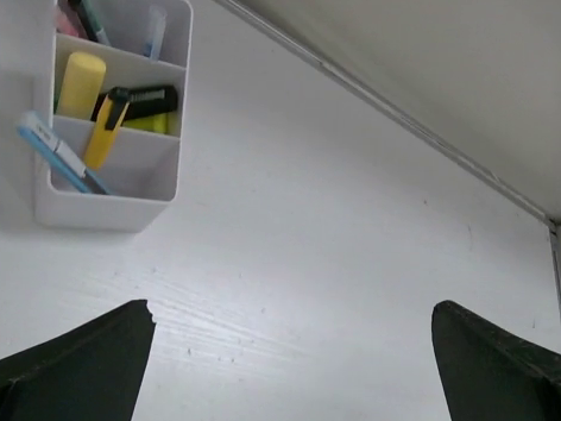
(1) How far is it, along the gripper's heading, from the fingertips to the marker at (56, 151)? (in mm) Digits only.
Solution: 177
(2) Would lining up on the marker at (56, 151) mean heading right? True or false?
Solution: False
